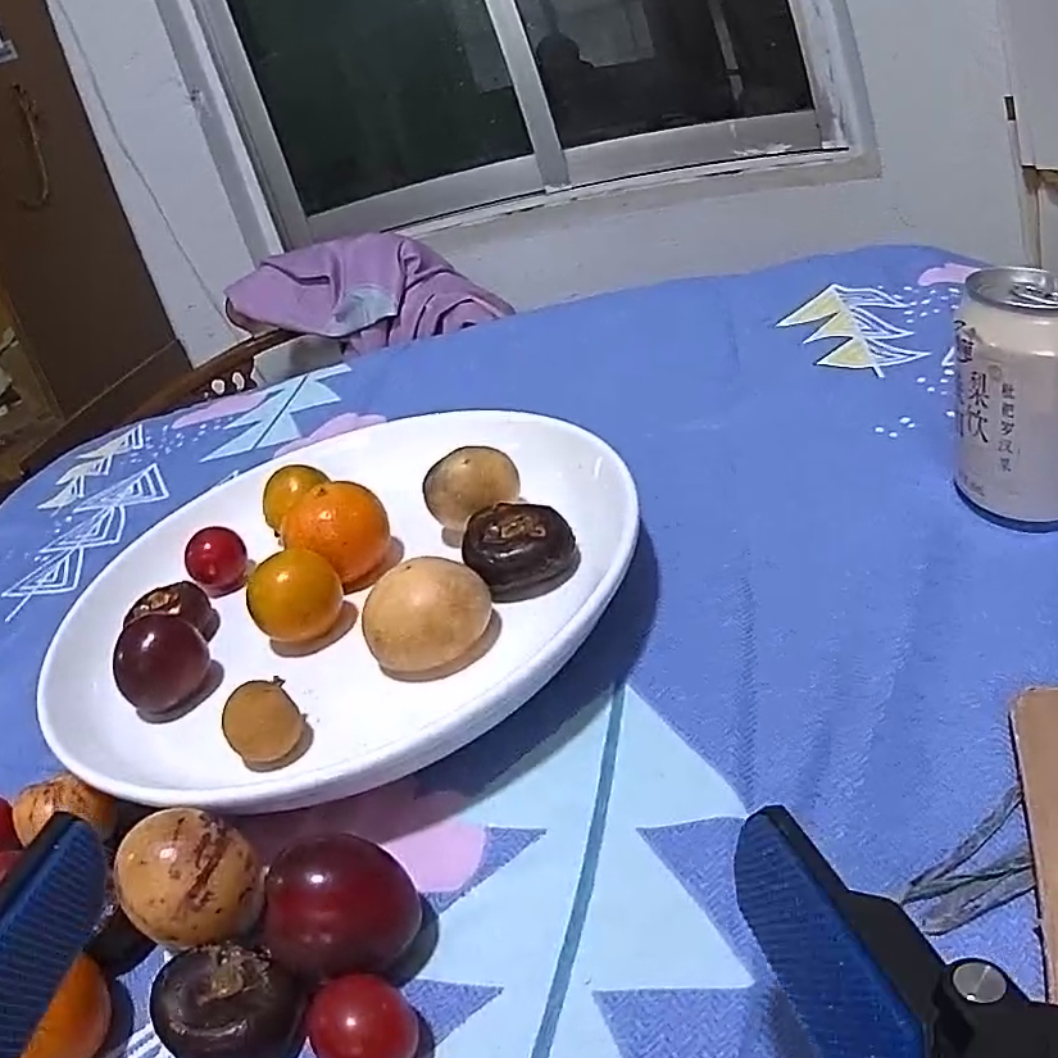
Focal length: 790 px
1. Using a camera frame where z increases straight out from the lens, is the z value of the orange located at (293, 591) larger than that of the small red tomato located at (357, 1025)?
yes
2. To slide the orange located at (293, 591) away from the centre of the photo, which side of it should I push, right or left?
right
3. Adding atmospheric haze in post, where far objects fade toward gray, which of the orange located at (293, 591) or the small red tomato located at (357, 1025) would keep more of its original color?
the small red tomato
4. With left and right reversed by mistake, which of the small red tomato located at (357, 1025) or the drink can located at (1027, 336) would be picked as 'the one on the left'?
the drink can
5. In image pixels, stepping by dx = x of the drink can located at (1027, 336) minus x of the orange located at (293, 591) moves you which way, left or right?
right
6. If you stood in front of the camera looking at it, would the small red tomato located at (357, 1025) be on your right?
yes
